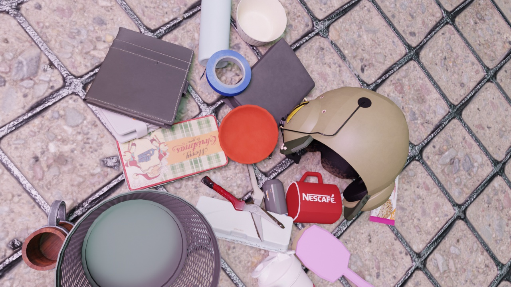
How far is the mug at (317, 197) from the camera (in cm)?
79.9
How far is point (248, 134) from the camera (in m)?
0.73
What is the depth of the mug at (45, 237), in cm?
63.2
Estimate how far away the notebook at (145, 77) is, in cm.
72.1
